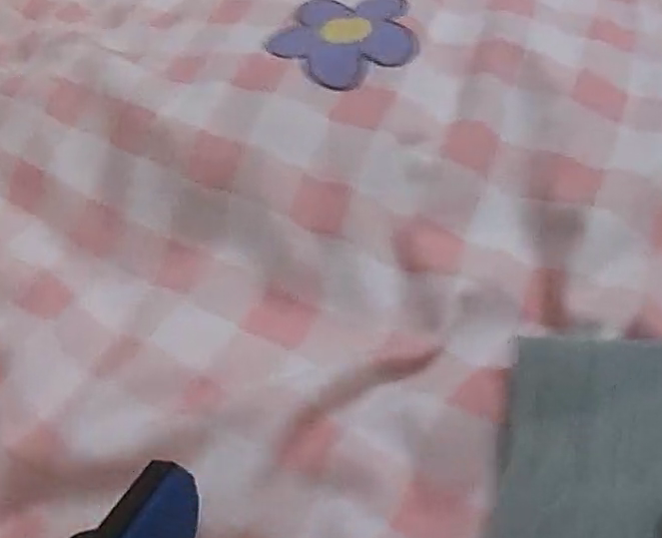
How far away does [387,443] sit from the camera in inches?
5.41

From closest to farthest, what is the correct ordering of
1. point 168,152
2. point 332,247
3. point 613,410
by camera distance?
point 613,410 → point 332,247 → point 168,152

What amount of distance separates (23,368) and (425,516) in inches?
4.49

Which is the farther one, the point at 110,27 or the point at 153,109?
the point at 110,27

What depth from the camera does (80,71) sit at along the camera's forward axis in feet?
0.71

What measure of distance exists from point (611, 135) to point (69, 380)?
0.544 feet

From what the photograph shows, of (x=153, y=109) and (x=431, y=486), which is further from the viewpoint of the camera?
(x=153, y=109)

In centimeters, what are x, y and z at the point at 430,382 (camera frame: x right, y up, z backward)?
(2.4, -2.8, -14.5)

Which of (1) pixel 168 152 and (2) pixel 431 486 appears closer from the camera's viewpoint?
(2) pixel 431 486

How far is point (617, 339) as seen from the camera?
13.4 cm

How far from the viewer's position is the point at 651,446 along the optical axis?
0.12m

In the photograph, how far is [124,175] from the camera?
0.613 ft

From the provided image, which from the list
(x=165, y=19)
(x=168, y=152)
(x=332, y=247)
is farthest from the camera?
(x=165, y=19)

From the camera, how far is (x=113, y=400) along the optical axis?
0.478 feet

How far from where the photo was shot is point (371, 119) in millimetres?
176

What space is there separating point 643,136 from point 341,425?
0.388 feet

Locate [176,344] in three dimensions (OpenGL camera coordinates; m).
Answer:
(-0.041, -0.019, -0.155)

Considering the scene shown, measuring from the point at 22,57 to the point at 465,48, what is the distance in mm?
192

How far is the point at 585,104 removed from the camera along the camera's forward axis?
0.550 ft

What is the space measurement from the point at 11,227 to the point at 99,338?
0.06 metres

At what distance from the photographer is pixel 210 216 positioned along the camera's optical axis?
17.4 centimetres

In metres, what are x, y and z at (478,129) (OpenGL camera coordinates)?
(0.042, 0.041, -0.171)

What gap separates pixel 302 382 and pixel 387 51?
4.23 inches
